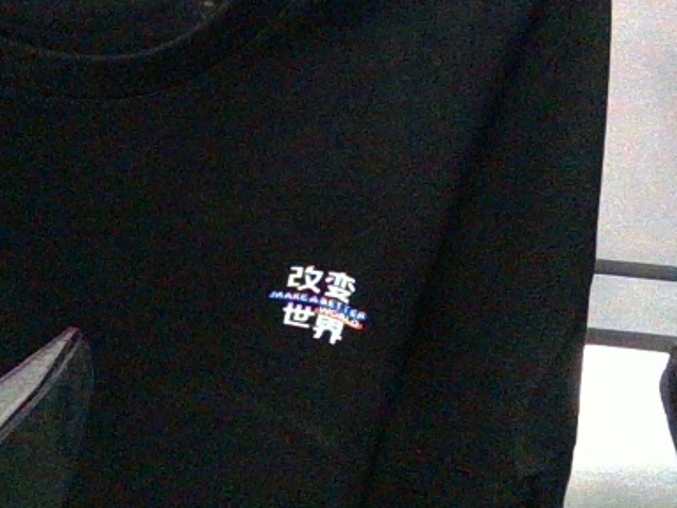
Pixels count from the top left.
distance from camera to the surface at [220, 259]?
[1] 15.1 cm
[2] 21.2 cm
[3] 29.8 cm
[3] 29.8 cm
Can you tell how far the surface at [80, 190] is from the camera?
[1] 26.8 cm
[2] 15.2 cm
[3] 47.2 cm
[1] 26.8 cm
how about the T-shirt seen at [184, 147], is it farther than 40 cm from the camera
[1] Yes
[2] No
[2] No
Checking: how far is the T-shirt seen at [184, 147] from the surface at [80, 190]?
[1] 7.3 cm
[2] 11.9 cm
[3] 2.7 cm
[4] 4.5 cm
[4] 4.5 cm
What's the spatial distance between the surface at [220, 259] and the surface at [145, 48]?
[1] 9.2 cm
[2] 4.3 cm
[1] 9.2 cm
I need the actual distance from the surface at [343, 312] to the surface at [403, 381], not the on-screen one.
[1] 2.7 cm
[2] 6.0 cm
[2] 6.0 cm
